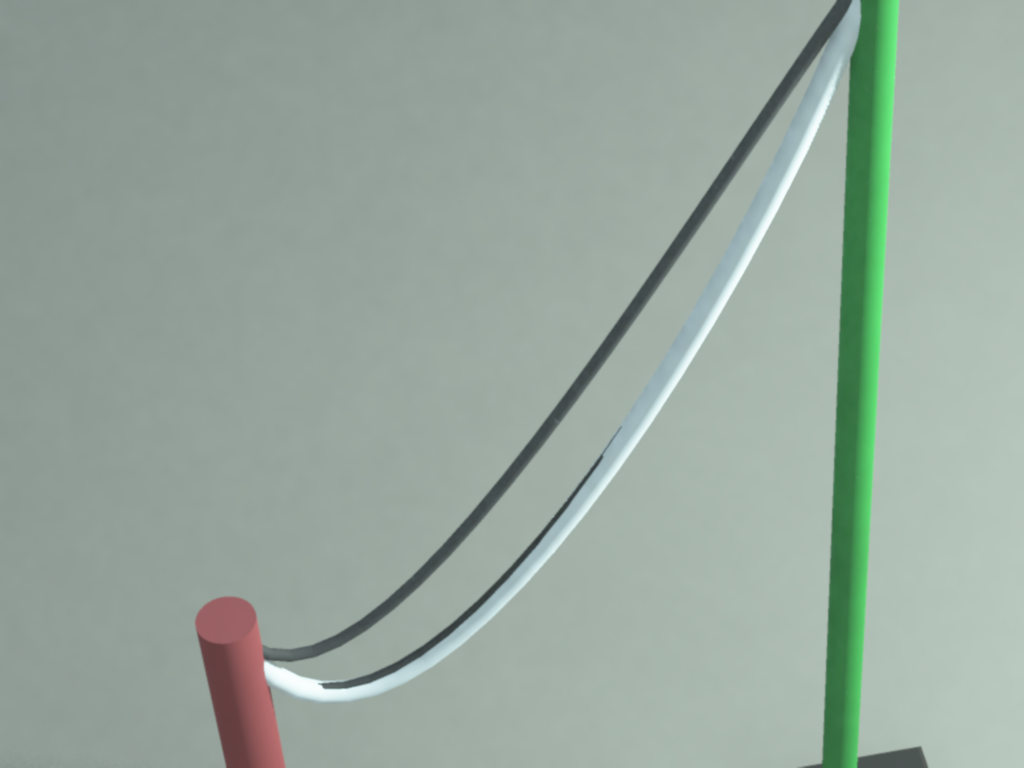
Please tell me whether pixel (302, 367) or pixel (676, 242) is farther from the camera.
pixel (302, 367)
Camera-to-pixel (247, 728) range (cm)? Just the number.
92.3
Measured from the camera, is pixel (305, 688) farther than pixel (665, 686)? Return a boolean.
False
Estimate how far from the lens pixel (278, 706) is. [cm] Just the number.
110.9
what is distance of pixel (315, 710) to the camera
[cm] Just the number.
110.6
